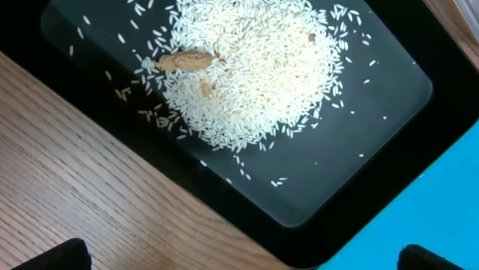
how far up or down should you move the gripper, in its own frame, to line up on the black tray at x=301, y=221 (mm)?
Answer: down 108 mm
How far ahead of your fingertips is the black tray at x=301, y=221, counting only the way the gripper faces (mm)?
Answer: about 145 mm
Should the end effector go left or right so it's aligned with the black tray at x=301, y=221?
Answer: right
